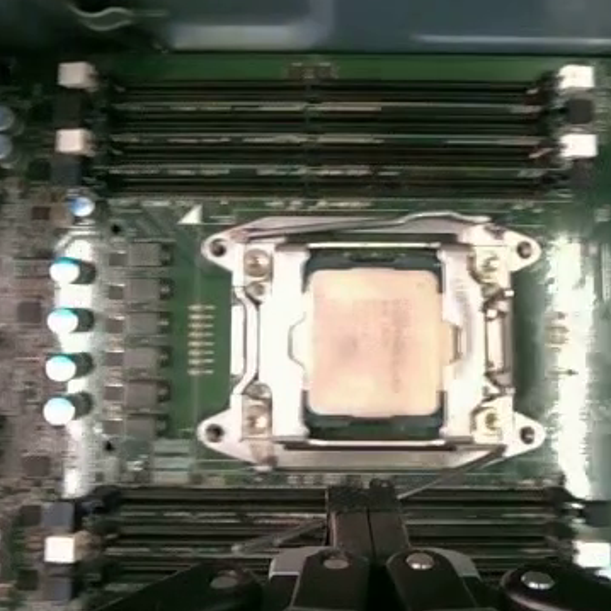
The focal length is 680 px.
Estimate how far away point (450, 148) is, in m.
0.209
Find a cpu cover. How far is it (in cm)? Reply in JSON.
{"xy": [259, 344], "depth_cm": 20.1}
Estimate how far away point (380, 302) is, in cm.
19.9
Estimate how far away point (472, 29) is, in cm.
20.3
